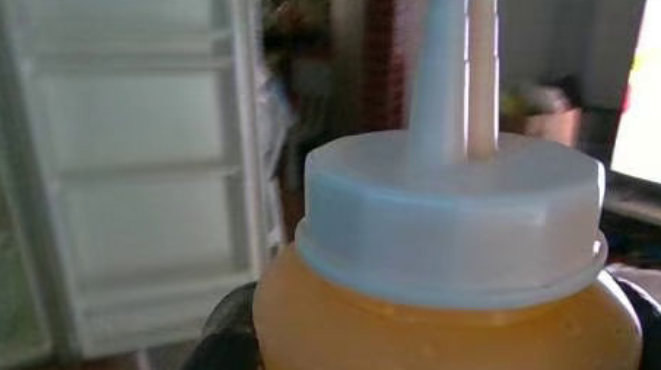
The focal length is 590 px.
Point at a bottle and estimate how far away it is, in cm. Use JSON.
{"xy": [450, 338], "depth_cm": 6.1}
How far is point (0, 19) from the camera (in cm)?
86.7
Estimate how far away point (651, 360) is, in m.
0.070
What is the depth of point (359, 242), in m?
0.061
